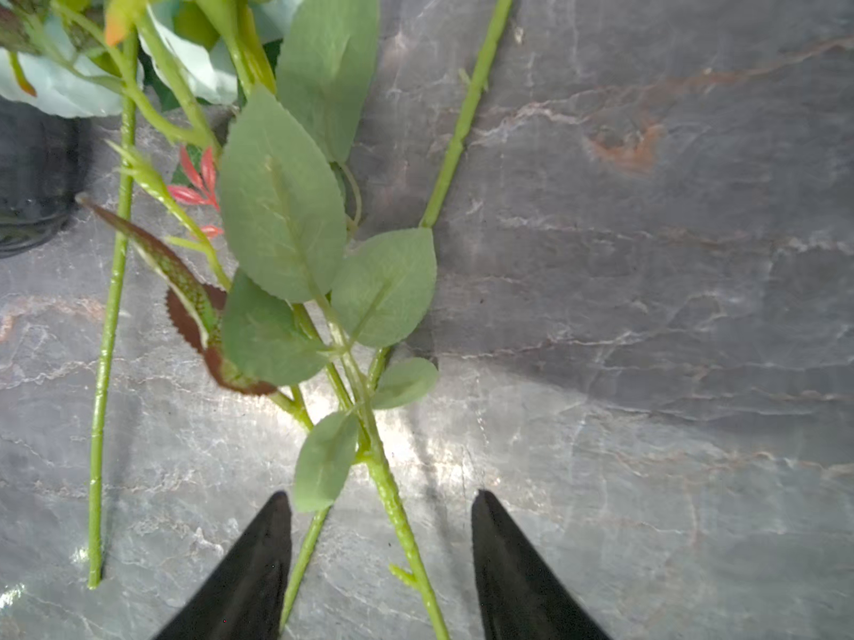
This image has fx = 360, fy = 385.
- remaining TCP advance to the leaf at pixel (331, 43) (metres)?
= 0.076
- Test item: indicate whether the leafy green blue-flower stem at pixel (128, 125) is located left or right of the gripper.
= left
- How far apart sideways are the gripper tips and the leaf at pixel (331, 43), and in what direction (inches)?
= 0.6 left
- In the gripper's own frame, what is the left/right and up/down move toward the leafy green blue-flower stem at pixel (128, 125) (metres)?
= 0.106 left, 0.086 up
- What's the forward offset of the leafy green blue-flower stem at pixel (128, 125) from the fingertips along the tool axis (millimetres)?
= 104
